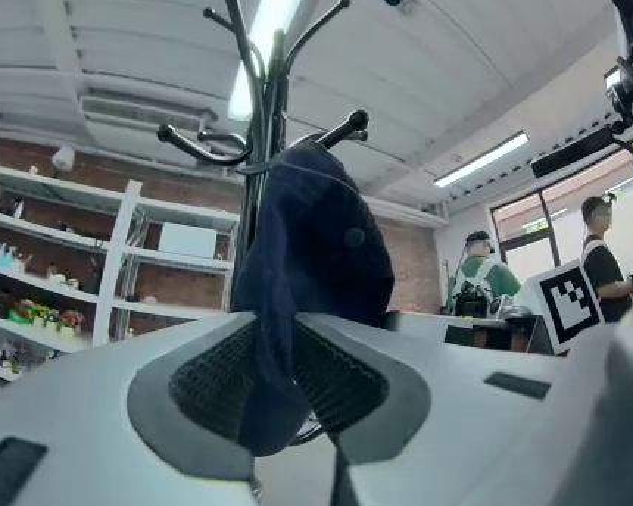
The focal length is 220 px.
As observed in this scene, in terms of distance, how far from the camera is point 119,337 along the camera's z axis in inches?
62.63

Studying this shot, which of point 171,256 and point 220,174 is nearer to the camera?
point 171,256

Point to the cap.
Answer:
(308, 258)

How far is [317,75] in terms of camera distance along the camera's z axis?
1.482m

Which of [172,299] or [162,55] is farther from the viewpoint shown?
[172,299]

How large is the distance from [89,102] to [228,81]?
1.395 m

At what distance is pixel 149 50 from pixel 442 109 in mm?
2755

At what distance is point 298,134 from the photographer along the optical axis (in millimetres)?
2230

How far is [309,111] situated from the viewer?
1.886 meters

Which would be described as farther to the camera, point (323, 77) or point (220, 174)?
point (220, 174)

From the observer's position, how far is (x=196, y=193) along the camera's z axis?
7.464 feet

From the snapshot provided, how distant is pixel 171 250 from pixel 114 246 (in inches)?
17.81

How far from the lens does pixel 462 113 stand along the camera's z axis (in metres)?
1.893

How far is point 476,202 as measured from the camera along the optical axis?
12.028ft

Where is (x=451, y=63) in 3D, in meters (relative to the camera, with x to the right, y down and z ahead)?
(1.196, -1.454, 1.326)

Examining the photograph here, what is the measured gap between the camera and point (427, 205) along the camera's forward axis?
14.252ft

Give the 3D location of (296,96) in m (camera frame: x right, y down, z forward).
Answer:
(-0.139, -1.406, 1.696)

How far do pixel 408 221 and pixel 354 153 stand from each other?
196.0cm
